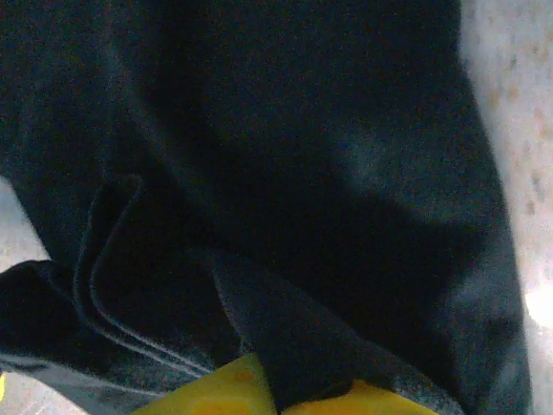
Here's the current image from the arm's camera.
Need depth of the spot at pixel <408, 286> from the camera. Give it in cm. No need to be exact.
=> ~12 cm.
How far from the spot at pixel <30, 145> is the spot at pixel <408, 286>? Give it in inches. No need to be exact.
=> ~7 in.
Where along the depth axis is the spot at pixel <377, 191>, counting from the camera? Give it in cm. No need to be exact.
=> ~11 cm.
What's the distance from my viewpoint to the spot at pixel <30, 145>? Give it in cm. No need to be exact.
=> ~18 cm.
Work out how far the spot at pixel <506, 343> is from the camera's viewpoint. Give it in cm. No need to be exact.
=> ~12 cm.
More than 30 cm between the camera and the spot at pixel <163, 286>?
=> Nope.
